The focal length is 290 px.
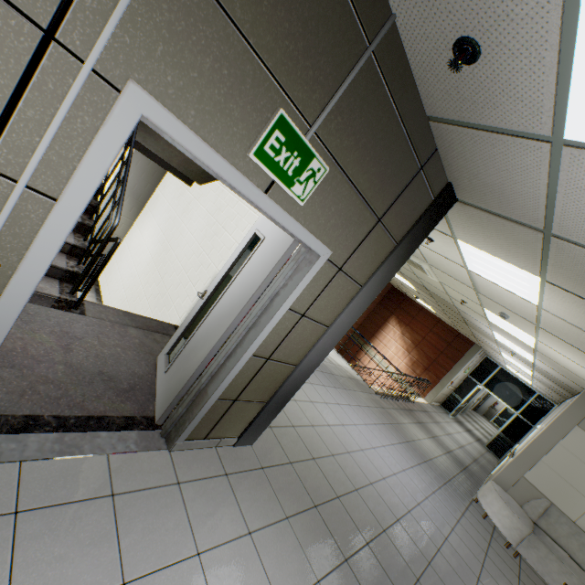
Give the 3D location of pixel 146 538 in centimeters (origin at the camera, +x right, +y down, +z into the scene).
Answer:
(-94, 158, 188)

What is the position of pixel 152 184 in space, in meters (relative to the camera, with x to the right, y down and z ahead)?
(-3.33, -2.57, 6.94)

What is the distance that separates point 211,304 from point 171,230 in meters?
3.44

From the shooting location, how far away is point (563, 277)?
2658 millimetres

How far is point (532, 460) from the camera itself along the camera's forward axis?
6.13m

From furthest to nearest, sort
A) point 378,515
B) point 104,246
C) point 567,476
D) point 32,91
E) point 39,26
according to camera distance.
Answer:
point 567,476 > point 378,515 > point 104,246 > point 32,91 > point 39,26

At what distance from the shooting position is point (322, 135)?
1674 millimetres

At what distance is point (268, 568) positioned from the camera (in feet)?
7.31

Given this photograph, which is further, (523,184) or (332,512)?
(332,512)

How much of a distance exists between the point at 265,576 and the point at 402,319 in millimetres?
13908

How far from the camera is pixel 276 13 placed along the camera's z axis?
1.24 meters

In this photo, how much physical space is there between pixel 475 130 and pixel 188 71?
169cm

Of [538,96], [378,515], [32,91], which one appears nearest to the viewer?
[32,91]

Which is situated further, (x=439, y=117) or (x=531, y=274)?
(x=531, y=274)

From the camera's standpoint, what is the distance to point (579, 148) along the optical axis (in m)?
1.46

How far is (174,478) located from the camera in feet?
7.66

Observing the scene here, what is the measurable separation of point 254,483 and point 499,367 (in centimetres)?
1455

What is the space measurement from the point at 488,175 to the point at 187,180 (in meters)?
5.25

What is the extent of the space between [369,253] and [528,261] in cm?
167

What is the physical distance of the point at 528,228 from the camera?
235 cm

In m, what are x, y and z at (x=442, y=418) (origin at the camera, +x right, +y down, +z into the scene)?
(6.25, 5.22, 12.16)

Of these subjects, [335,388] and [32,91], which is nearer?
[32,91]

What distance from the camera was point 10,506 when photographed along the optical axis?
1.59 m
